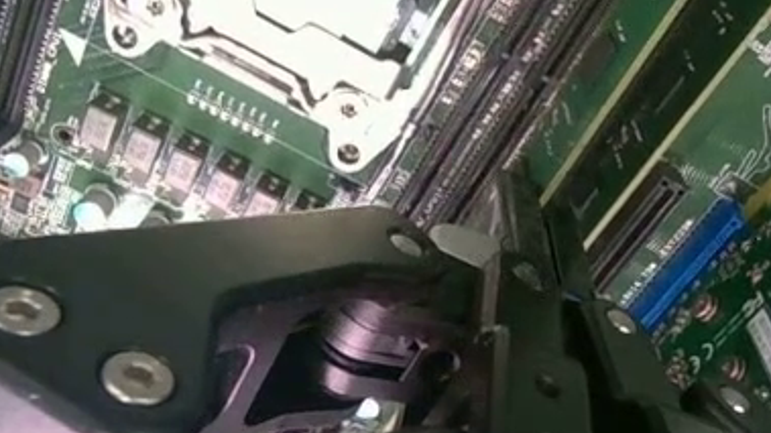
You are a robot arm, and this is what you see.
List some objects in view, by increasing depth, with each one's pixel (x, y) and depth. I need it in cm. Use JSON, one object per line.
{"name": "blue connector slot", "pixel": [723, 222], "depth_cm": 19.2}
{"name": "cylindrical capacitor", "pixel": [92, 212], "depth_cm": 19.7}

